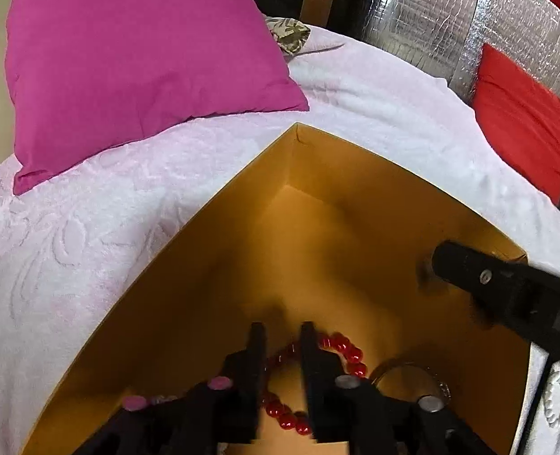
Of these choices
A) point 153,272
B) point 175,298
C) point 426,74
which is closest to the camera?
point 153,272

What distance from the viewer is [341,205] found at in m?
0.216

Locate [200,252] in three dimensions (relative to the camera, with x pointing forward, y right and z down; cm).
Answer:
(14.3, -4.3, 1.3)

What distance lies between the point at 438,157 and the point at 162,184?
375 millimetres

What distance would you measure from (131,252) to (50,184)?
0.149 meters

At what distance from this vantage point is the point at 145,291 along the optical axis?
0.355ft

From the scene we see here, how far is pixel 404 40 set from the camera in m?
0.687

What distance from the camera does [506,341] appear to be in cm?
12.0

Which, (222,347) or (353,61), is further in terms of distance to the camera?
(353,61)

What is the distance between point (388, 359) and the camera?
0.476 ft

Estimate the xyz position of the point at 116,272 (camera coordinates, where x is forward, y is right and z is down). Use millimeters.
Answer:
(167, -115, 29)

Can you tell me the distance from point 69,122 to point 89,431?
0.261 m

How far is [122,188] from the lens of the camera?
217mm

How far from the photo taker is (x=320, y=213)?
0.214 metres

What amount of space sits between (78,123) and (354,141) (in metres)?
0.311

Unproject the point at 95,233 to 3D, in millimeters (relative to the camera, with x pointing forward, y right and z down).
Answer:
(184, -147, 0)

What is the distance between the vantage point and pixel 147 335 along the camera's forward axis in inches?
4.79

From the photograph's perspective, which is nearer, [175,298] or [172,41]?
[175,298]

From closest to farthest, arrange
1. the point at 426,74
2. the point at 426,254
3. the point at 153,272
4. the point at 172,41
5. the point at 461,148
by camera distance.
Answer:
the point at 153,272
the point at 426,254
the point at 172,41
the point at 461,148
the point at 426,74

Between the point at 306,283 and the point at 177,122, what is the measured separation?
0.760 feet

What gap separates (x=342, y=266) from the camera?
18.5 centimetres

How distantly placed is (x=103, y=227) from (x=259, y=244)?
12.8cm
